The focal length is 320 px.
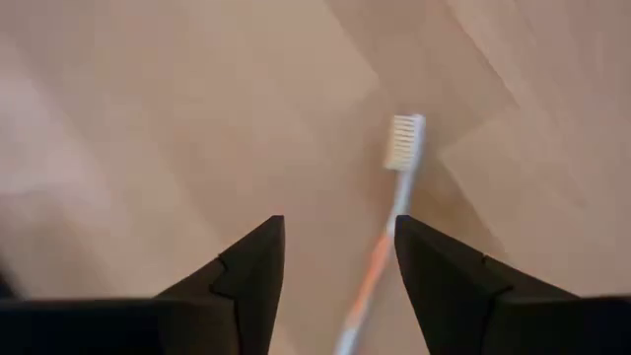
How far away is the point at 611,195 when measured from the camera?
0.152 metres

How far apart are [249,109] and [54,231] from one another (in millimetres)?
182

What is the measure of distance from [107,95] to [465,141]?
22.5 cm

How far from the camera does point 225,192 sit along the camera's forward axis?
20.0 cm

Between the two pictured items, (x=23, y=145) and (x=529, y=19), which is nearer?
(x=529, y=19)

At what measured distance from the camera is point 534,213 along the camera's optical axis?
0.527ft

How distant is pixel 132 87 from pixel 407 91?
173 millimetres

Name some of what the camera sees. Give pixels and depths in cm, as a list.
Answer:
- loose toothbrush (402,191): 17.5 cm

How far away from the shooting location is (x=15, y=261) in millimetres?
251

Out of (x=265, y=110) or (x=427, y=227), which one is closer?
(x=427, y=227)

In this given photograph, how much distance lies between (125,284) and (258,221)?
116 millimetres

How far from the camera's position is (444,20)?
16.0 centimetres

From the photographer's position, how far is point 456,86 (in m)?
0.162

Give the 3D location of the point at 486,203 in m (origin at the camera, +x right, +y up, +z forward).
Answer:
(0.090, -0.015, 0.165)

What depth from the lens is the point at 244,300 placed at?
0.061 m

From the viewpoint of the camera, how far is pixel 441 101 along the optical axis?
0.541 feet

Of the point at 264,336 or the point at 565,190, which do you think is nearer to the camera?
the point at 264,336

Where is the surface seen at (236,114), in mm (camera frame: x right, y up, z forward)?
(-47, 36, 192)
